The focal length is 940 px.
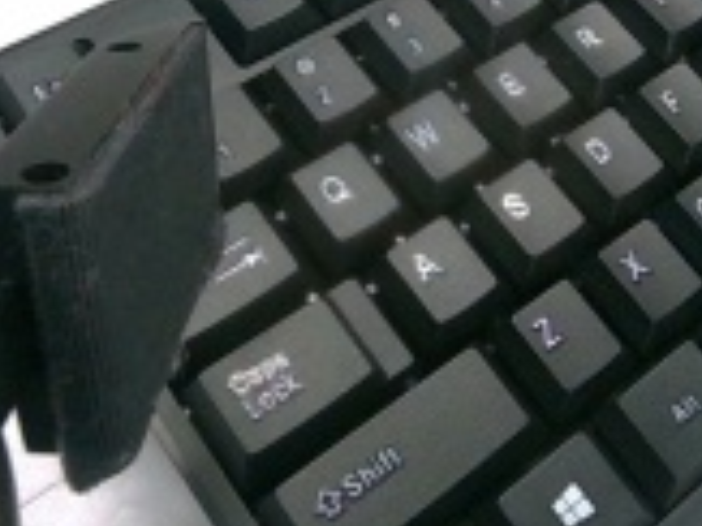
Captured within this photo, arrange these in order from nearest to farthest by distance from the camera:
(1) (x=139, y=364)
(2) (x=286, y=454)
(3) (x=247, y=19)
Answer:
(1) (x=139, y=364)
(2) (x=286, y=454)
(3) (x=247, y=19)

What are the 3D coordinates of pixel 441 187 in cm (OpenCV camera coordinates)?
(1.5, -1.2, 14.9)

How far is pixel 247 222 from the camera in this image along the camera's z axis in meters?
0.144

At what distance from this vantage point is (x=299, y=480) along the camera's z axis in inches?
5.11

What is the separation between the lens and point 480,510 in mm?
134

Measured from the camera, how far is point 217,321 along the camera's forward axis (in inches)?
5.39

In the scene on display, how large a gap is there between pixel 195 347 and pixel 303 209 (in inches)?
1.05

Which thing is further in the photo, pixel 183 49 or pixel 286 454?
pixel 286 454

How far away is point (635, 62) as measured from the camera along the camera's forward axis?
0.162 meters

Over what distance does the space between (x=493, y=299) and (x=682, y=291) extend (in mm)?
31

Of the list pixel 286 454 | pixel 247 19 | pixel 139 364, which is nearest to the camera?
pixel 139 364

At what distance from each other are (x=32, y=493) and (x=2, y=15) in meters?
0.088

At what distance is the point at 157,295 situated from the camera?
0.093 metres

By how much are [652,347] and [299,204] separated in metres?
0.060

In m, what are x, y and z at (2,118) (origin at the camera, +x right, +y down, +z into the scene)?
(-0.055, -0.023, 0.150)

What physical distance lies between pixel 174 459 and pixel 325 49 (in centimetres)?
7.0

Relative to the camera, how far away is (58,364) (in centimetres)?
8.2

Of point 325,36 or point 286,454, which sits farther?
point 325,36

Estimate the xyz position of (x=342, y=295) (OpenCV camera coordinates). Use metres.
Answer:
(-0.001, 0.005, 0.142)

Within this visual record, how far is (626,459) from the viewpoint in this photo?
139mm

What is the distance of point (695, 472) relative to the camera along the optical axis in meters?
0.137

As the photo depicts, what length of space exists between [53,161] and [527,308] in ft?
0.269

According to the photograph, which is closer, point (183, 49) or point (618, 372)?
point (183, 49)
